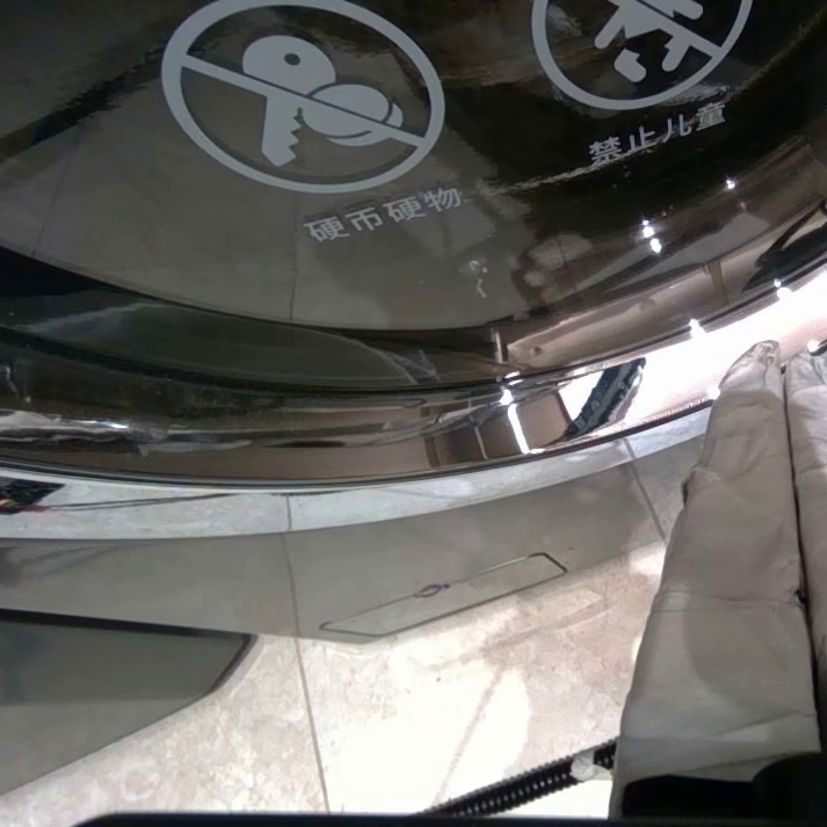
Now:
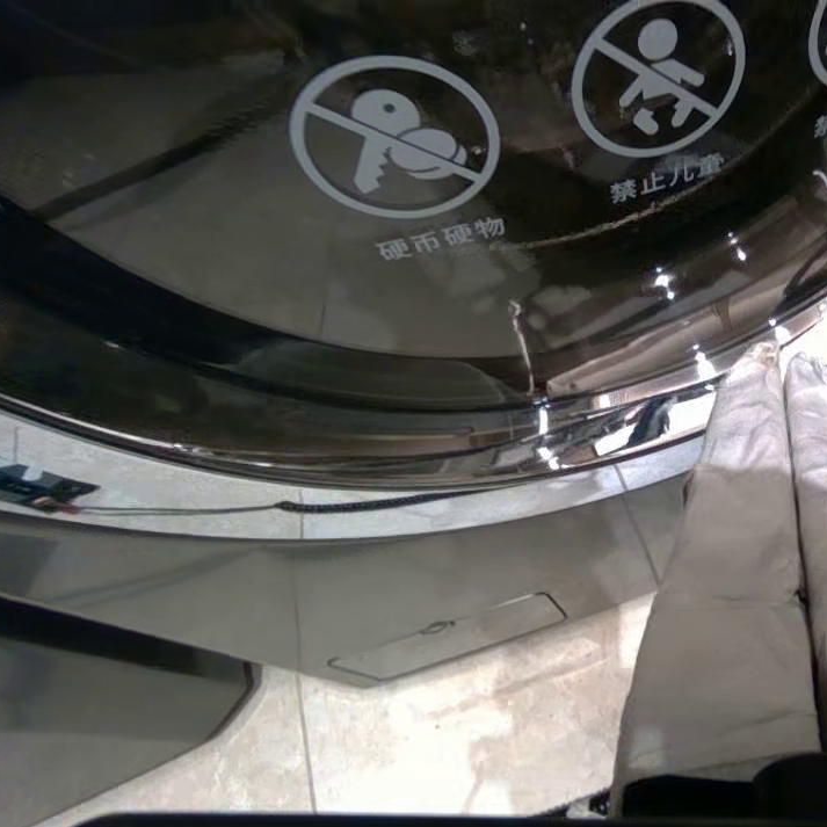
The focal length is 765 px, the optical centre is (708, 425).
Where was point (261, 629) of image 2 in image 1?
[250, 605]
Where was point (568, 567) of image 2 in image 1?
[567, 529]
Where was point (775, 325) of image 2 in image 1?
[780, 287]
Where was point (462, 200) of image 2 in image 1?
[404, 169]
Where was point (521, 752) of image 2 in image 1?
[523, 703]
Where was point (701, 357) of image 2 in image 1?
[694, 324]
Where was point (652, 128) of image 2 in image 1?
[638, 73]
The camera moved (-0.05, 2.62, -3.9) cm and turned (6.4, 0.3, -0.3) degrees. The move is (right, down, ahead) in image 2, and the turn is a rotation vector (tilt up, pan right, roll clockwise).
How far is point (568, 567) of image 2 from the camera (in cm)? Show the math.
Same point in image 1: (567, 529)
Lens distortion: small
Corrected for the turn = (567, 529) rotated by (-6.4, -0.3, 0.3) degrees = (559, 617)
Parallax in y = 617 - 567 = 50 px
Pixels from centre = 617 - 425 = 192 px
Depth = (focal length * move down - pixels from centre * move ahead) / parallax = (765 * 2.62 - 192 * (-3.9)) / 50 = (2004.3 - (-748.8)) / 50 = 2753.1 / 50 = 55.1 cm
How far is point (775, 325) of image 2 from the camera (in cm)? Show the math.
Same point in image 1: (780, 287)
Lens distortion: small
Corrected for the turn = (780, 287) rotated by (-6.4, -0.3, 0.3) degrees = (775, 374)
Parallax in y = 374 - 325 = 49 px
Pixels from centre = 374 - 425 = -51 px
Depth = (focal length * move down - pixels from centre * move ahead) / parallax = (765 * 2.62 - (-51) * (-3.9)) / 49 = (2004.3 - 198.9) / 49 = 1805.4 / 49 = 36.8 cm
